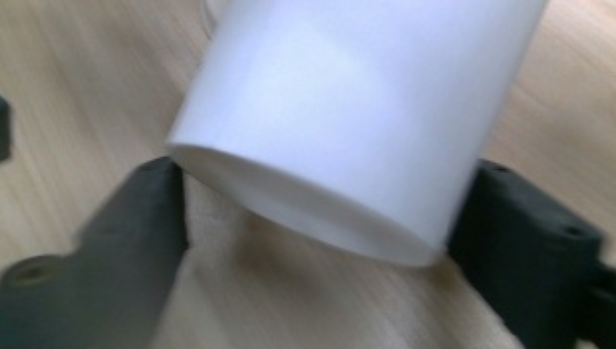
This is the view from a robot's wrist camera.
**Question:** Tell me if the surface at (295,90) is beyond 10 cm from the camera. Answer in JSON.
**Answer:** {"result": false}

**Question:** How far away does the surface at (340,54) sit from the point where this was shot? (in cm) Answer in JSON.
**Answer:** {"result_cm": 6.1}

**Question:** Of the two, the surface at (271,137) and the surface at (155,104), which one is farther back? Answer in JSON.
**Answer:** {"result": "surface at (155,104)"}

